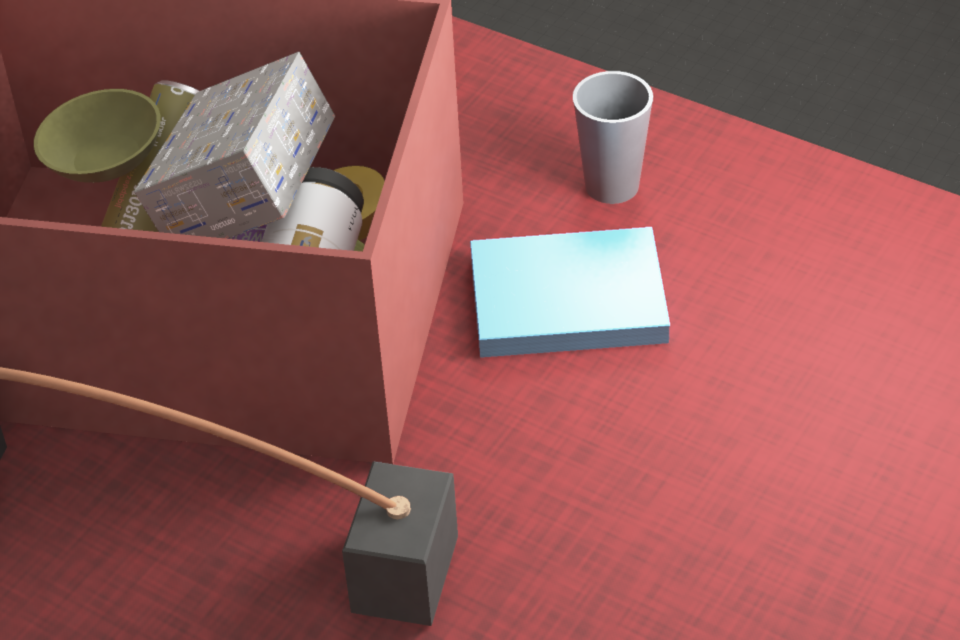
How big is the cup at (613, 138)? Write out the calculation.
Real size ≈ 11.4 cm
Opposite edges: (613, 71), (613, 203)
Apparent size = 203 − 71 = 132 px
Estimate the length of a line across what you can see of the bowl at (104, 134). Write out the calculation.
Real size ≈ 10.0 cm
Opposite edges: (38, 157), (159, 116)
Apparent size = √((159 − 38)² + (157 − 116)²) = 128 px
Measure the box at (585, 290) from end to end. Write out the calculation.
Real size ≈ 15.3 cm
Opposite edges: (475, 299), (661, 285)
Apparent size = √((661 − 475)² + (299 − 285)²) = 187 px
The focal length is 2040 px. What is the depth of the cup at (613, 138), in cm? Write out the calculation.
Distance = focal length × real size ÷ apparent size = 2040 × 11.4 ÷ 132 = 176.2 cm
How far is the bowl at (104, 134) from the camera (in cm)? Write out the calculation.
Distance = focal length × real size ÷ apparent size = 2040 × 10.0 ÷ 128 = 159.4 cm
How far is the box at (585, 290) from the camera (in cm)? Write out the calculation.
Distance = focal length × real size ÷ apparent size = 2040 × 15.3 ÷ 187 = 166.9 cm
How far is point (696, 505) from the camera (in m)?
1.532
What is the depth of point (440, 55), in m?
1.597
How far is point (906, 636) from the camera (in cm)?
144.2
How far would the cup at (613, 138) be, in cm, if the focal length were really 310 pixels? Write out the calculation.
Distance = focal length × real size ÷ apparent size = 310 × 11.4 ÷ 132 = 26.8 cm
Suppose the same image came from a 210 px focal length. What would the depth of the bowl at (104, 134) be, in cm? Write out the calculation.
Distance = focal length × real size ÷ apparent size = 210 × 10.0 ÷ 128 = 16.4 cm
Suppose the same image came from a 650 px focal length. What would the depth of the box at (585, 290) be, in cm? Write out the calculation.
Distance = focal length × real size ÷ apparent size = 650 × 15.3 ÷ 187 = 53.2 cm
